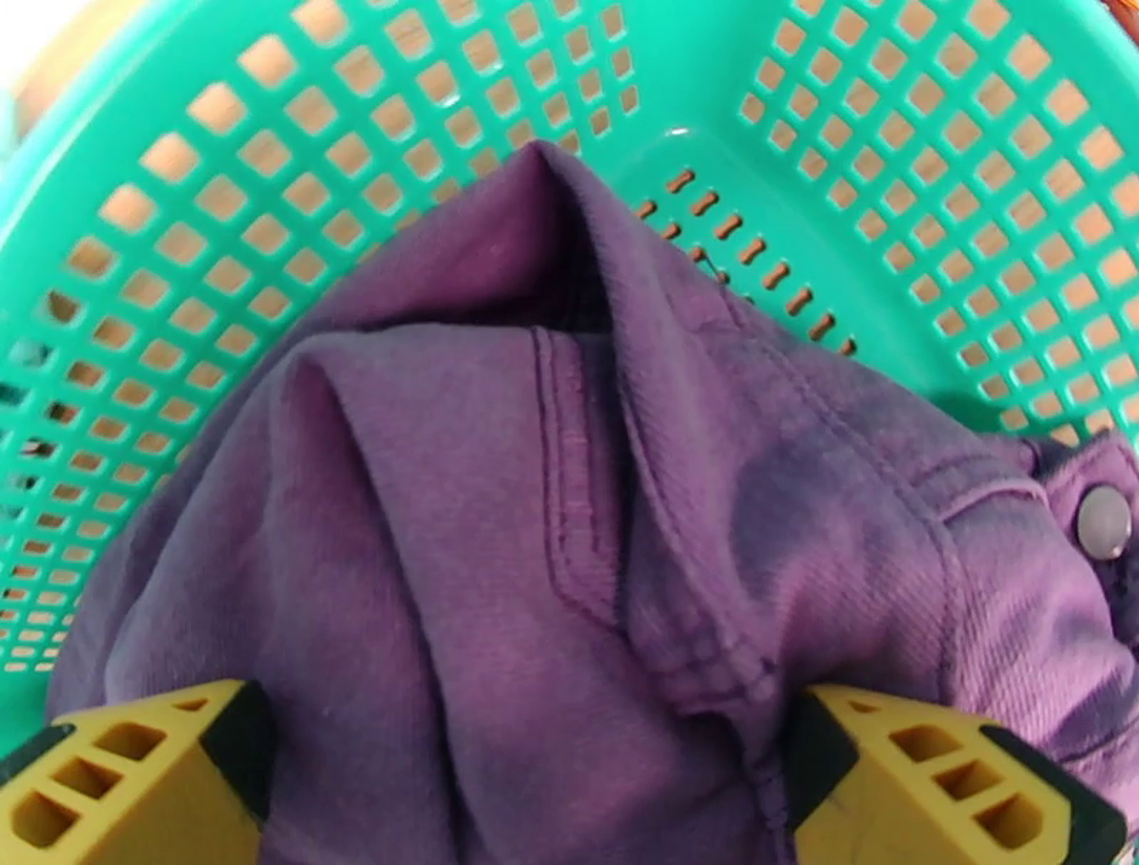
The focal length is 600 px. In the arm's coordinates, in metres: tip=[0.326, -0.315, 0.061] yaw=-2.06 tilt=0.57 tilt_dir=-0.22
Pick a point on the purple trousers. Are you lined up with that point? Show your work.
Purple trousers: pixel (570, 541)
Where the gripper would land: (548, 731)
Gap right in the image ≈ 0.003 m
Gap up in the image ≈ 0.032 m
Image right, in the arm's axes = (cos(yaw), sin(yaw)) = (cos(-2.06), sin(-2.06)) = (-0.470, -0.883)
Image up, in the arm's axes = (-sin(yaw), cos(yaw)) = (0.883, -0.470)
Move = gap right * image right + gap up * image up = 0.003 * (-0.470, -0.883) + 0.032 * (0.883, -0.470) = (0.027, -0.018) m
Target = tip + move = (0.326, -0.315) + (0.027, -0.018) = (0.353, -0.333) m
Distance to move = sqrt(0.027^2 + (-0.018)^2) = 0.032 m
Lined up (within 0.02 m)? 0.032 >= 0.02, so no
